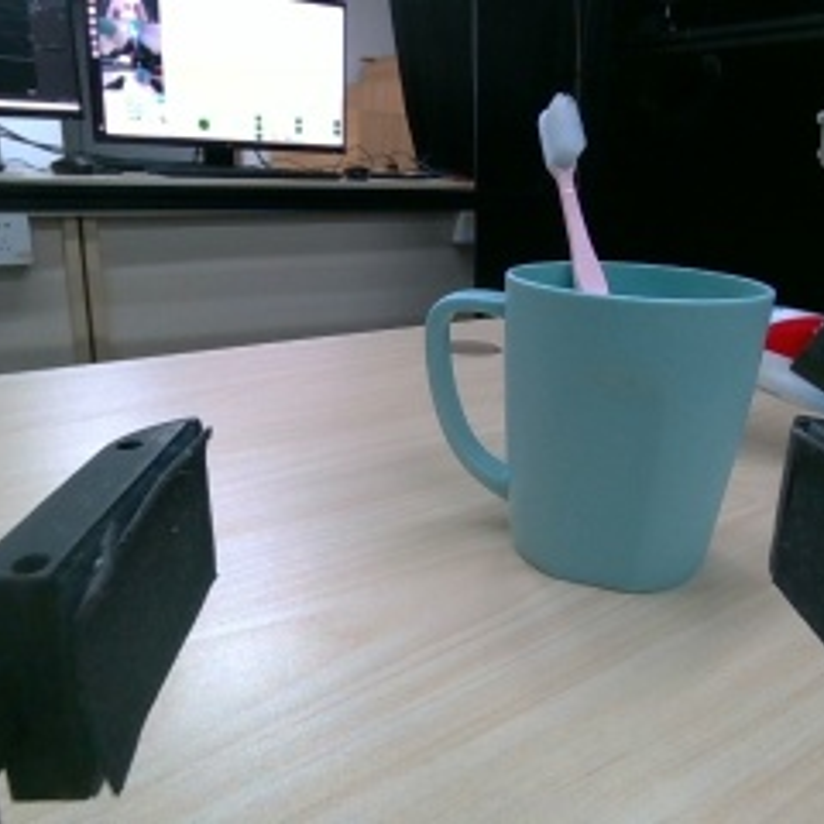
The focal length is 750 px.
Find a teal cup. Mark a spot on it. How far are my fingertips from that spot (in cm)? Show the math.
Where the fingertips would meet: pixel (482, 461), depth ≈ 11.4 cm
Teal cup: pixel (633, 362), depth ≈ 21.9 cm
Forward = object depth - fingertip depth = 21.9 - 11.4 = 10.5 cm
Right of the fingertips ≈ 5.3 cm
Down from the fingertips ≈ -2.2 cm
Distance = √(forward² + right² + down²) = √(10.5² + 5.3² + (-2.2)²) = 12.0 cm
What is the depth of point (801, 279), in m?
1.289
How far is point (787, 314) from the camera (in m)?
0.368
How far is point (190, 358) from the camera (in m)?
0.514
